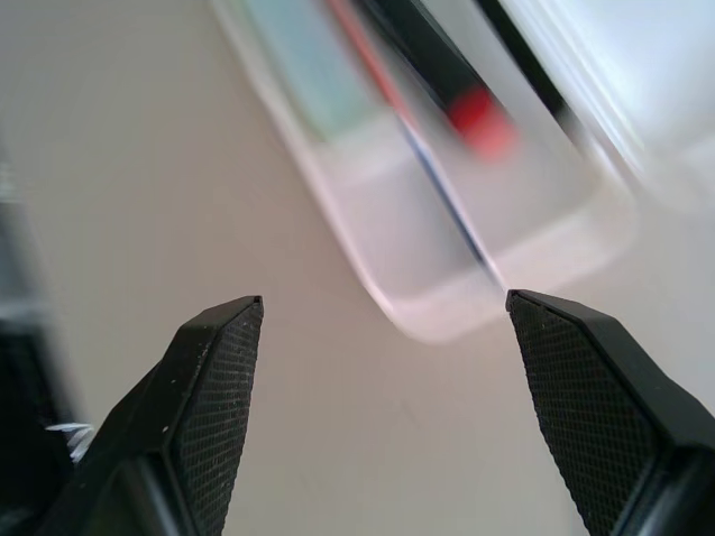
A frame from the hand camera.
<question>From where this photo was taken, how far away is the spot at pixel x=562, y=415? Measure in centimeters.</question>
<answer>7.9 centimeters</answer>
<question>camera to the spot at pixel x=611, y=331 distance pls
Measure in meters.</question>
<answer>0.073 meters</answer>
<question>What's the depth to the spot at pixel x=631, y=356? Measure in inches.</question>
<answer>2.7 inches</answer>
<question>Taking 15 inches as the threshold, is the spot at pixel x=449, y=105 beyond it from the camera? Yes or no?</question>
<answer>no</answer>
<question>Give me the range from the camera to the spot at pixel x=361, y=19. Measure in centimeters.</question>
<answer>17.7 centimeters</answer>
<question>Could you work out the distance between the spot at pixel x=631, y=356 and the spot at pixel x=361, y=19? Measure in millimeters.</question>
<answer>162 millimeters</answer>
